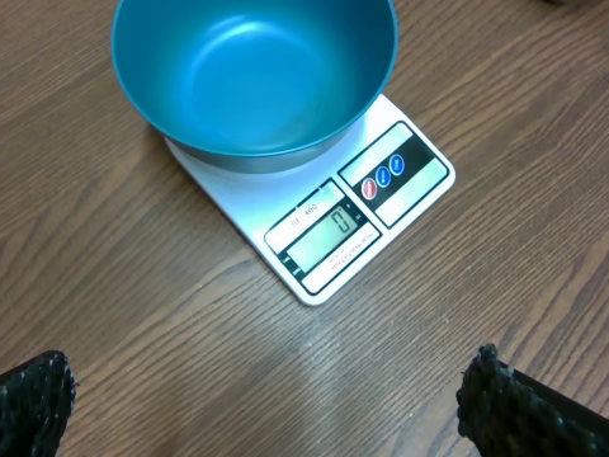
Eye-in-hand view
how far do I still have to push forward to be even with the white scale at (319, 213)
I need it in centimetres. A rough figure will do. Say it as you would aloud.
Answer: twenty centimetres
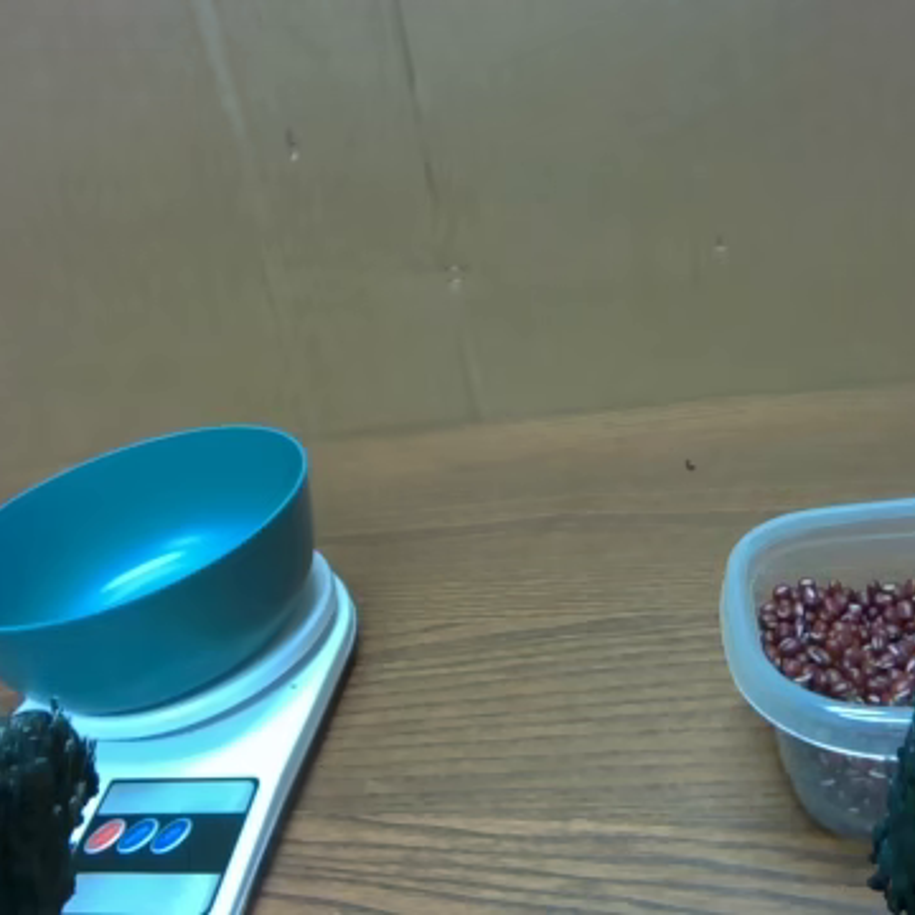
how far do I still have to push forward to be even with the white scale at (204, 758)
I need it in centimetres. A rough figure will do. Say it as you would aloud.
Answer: eighteen centimetres
